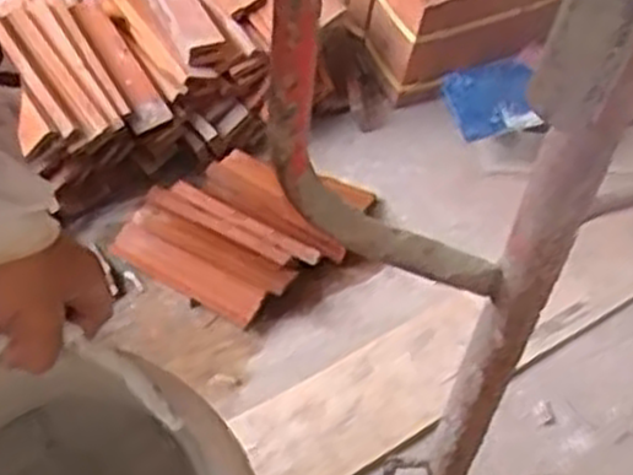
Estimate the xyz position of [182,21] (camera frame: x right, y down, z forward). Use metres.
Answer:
(-0.200, -0.322, 1.443)

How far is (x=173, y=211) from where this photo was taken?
4.535 feet

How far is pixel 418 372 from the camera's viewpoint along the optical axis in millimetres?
1350

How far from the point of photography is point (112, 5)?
1.472 meters

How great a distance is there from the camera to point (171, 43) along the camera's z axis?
1430 millimetres

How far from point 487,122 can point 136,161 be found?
555 mm

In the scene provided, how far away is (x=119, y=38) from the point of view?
1424 mm

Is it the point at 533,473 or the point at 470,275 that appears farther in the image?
the point at 533,473

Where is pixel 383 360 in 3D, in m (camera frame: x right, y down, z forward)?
(0.094, 0.171, 1.354)

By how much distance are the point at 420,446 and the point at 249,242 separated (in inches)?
20.22

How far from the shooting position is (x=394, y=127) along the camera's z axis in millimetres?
1593

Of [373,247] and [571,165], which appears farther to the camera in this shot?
[373,247]

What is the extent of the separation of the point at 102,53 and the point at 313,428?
0.617 metres

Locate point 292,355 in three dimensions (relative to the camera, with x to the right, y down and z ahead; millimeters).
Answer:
(-31, 156, 1293)

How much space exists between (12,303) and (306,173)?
0.658 ft

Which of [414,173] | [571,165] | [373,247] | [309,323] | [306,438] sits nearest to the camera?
[571,165]

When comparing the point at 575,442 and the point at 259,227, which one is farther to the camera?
the point at 259,227

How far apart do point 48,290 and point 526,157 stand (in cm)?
108.5

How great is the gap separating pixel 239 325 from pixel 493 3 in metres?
0.665

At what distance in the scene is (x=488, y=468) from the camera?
124.9cm

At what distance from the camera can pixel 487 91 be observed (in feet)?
5.063

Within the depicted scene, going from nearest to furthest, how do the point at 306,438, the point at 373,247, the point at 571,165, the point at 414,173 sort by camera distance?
the point at 571,165, the point at 373,247, the point at 306,438, the point at 414,173

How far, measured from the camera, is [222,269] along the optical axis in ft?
4.450
